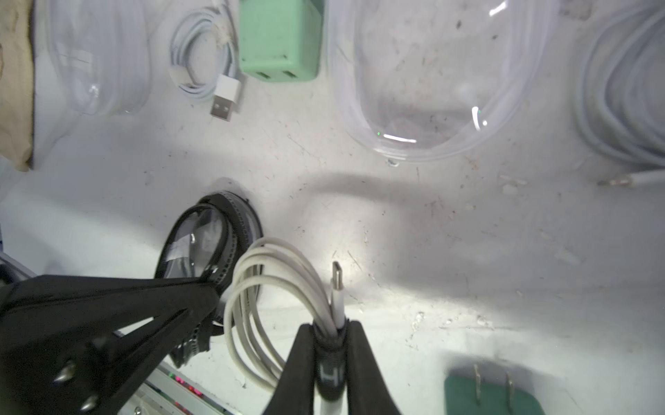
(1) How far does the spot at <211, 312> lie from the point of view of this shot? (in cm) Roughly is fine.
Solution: Depth: 15 centimetres.
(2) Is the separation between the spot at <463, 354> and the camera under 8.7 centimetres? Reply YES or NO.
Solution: NO.
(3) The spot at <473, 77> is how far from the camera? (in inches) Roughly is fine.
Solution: Close to 4 inches.
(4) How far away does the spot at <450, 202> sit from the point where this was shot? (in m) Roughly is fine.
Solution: Approximately 0.12 metres.
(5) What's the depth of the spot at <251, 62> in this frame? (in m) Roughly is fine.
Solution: The spot at <251, 62> sits about 0.13 metres away.
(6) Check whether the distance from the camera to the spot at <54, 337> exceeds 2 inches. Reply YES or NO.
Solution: YES.
